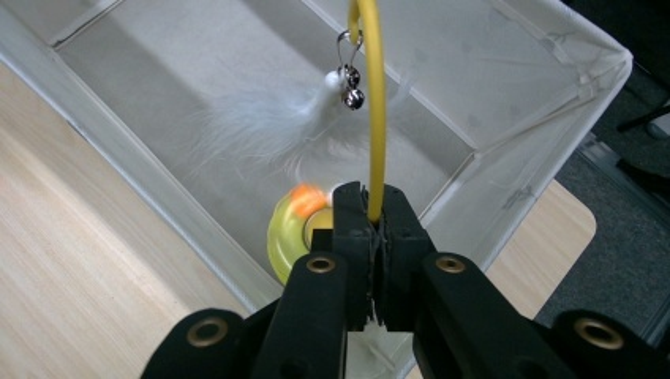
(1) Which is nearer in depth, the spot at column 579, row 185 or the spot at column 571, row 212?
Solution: The spot at column 579, row 185 and the spot at column 571, row 212 differ in depth, and the closer of them is the spot at column 571, row 212.
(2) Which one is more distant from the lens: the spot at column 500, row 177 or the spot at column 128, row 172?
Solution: Of the spot at column 500, row 177 and the spot at column 128, row 172, the one with the larger depth is the spot at column 500, row 177.
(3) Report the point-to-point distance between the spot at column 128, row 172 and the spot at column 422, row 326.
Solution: Going straight from the spot at column 128, row 172 to the spot at column 422, row 326 covers 0.176 meters.
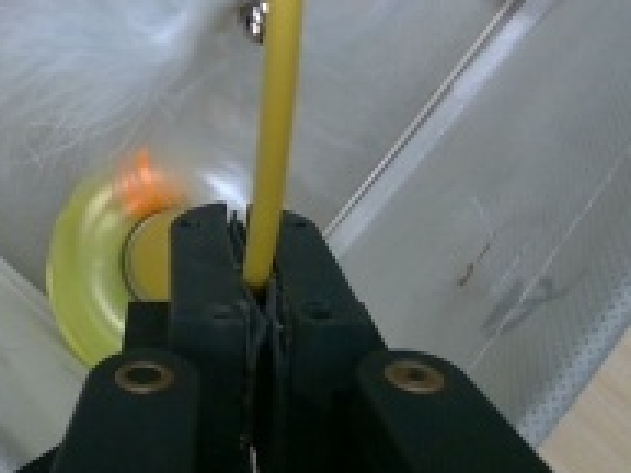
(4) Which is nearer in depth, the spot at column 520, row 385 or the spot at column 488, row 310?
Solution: The spot at column 520, row 385 and the spot at column 488, row 310 differ in depth, and the closer of them is the spot at column 520, row 385.
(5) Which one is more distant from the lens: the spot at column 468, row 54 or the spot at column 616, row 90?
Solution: Of the spot at column 468, row 54 and the spot at column 616, row 90, the one with the larger depth is the spot at column 468, row 54.
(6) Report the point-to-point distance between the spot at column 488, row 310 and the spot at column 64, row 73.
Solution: Going straight from the spot at column 488, row 310 to the spot at column 64, row 73 covers 0.212 meters.
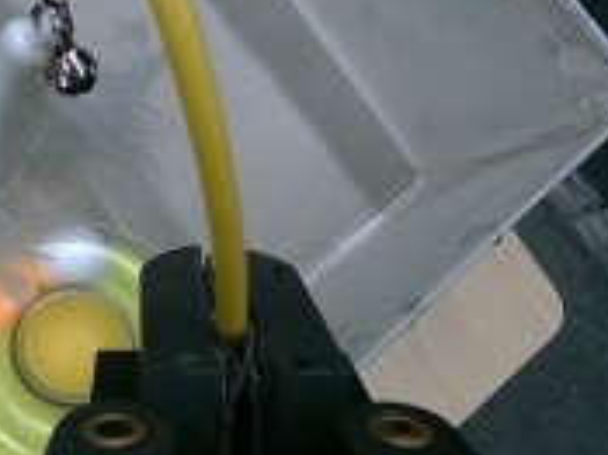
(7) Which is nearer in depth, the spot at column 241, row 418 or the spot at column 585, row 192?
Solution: The spot at column 241, row 418 and the spot at column 585, row 192 differ in depth, and the closer of them is the spot at column 241, row 418.
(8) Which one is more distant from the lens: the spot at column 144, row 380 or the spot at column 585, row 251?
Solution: Of the spot at column 144, row 380 and the spot at column 585, row 251, the one with the larger depth is the spot at column 585, row 251.
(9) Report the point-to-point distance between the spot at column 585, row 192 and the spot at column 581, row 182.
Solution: Going straight from the spot at column 585, row 192 to the spot at column 581, row 182 covers 0.020 meters.
